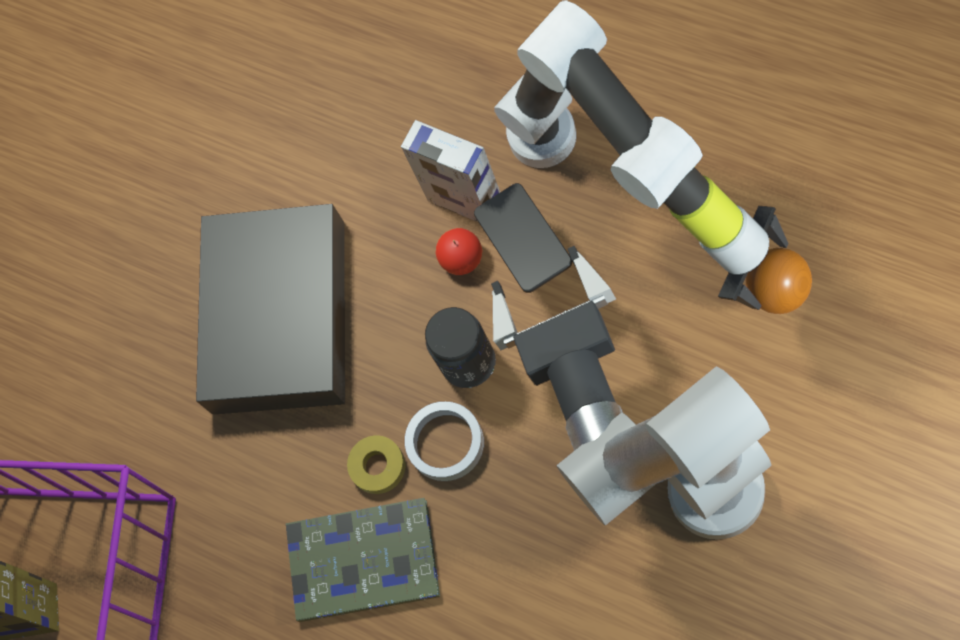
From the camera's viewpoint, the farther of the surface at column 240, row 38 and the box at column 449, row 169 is the surface at column 240, row 38.
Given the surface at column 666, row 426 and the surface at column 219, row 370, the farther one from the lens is the surface at column 219, row 370.
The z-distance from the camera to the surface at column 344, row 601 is one hundred ninety-eight centimetres.
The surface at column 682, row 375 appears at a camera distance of two hundred two centimetres.
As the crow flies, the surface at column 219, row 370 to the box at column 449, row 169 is thirty-nine centimetres.
